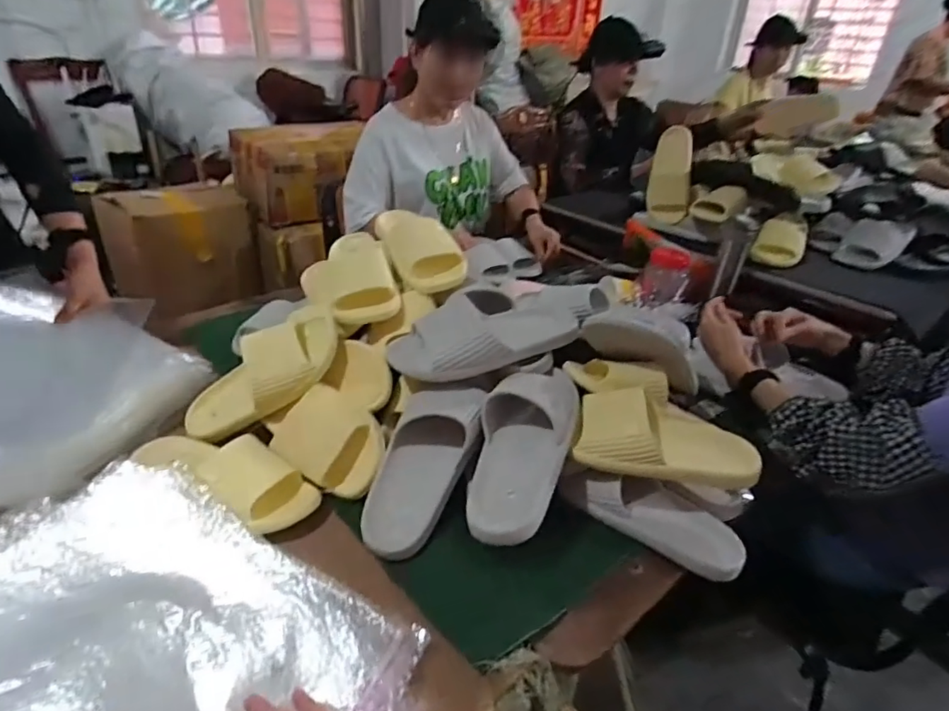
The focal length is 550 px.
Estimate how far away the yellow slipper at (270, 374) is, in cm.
78.1
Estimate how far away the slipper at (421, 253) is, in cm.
91.0
